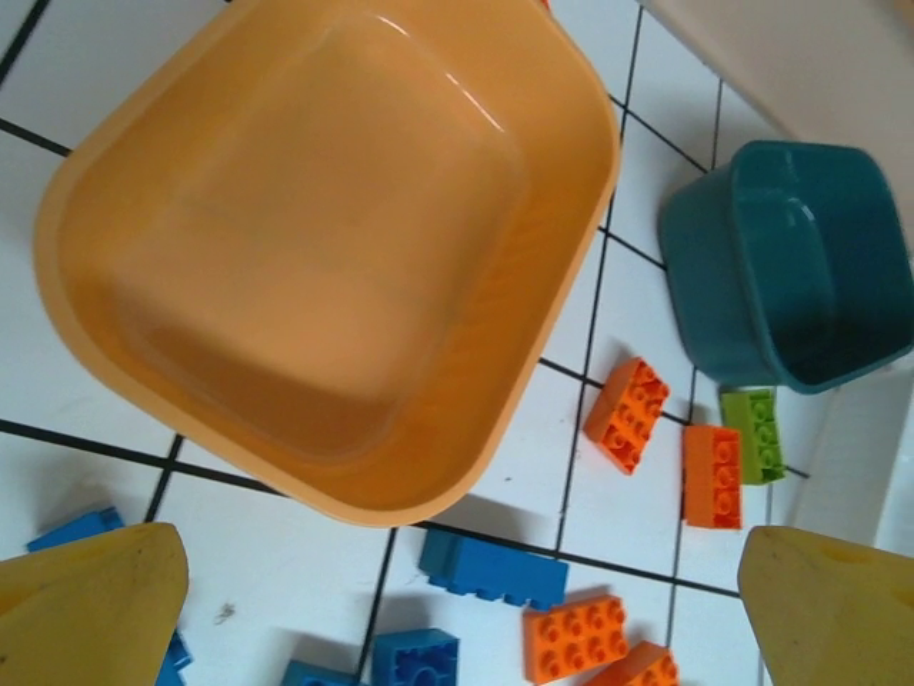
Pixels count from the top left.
Query: From the camera's view, which way, left or right, would the orange three-stud brick @ (x=569, y=639) need to slide to meet the gripper?
Result: Left.
Query: Were the orange three-stud brick @ (x=569, y=639) moved across to the gripper's other side, would it appear right of the gripper in the image?
Result: No.
